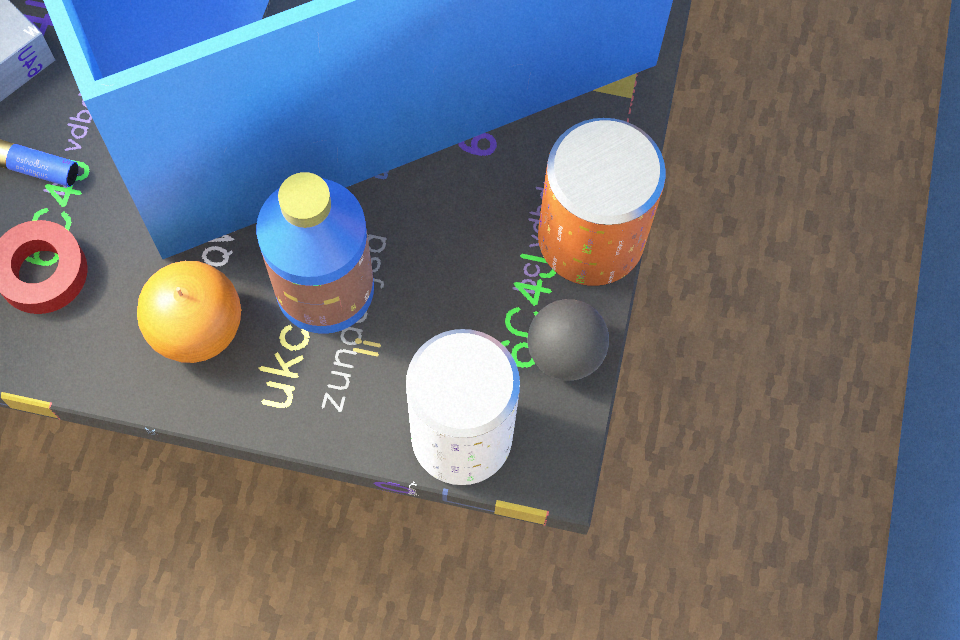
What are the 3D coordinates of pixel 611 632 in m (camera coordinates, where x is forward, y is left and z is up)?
(1.523, -0.142, -0.337)

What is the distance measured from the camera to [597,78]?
3.302ft

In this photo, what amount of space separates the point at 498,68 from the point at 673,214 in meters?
0.80

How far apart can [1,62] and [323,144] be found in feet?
0.80

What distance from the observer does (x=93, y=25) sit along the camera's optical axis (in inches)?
40.49

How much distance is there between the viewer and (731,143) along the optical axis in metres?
1.73

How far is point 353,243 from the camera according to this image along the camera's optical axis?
0.86 m

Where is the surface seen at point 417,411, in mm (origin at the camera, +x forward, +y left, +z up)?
(809, 36, -53)

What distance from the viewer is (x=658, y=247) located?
1.68 m

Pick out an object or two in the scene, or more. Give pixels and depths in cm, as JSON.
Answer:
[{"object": "ball", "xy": [568, 339], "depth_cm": 89.8}]

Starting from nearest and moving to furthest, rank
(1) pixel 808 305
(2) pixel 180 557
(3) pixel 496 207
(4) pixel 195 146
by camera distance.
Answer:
1. (4) pixel 195 146
2. (3) pixel 496 207
3. (2) pixel 180 557
4. (1) pixel 808 305

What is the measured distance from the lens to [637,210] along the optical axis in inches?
34.15

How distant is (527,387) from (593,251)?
4.08 inches

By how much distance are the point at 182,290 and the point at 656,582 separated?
812mm

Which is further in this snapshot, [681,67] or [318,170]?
[681,67]

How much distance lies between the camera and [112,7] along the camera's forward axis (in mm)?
1034

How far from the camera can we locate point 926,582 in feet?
4.55

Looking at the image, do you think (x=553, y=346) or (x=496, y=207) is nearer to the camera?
(x=553, y=346)
